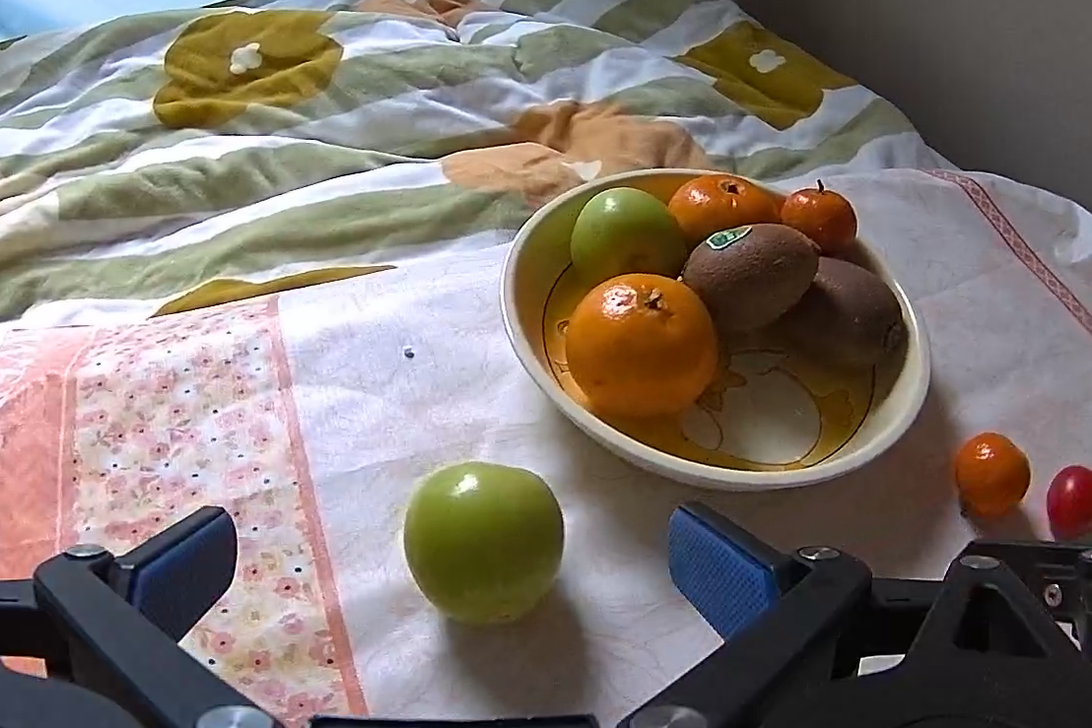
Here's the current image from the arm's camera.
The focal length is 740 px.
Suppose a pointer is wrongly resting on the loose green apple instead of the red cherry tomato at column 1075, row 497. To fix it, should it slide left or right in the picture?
right

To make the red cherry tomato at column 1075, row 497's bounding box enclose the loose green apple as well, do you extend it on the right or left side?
left

